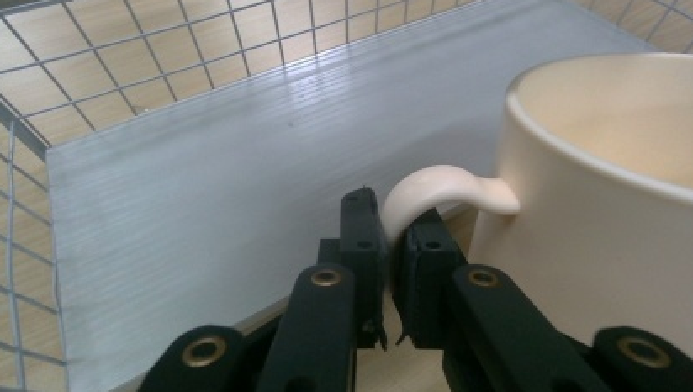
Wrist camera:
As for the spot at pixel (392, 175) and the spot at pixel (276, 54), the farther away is the spot at pixel (276, 54).
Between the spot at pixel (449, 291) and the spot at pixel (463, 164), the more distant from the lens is the spot at pixel (463, 164).
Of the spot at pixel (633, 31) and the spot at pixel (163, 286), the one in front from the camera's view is the spot at pixel (163, 286).
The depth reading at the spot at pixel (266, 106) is 0.233 m.
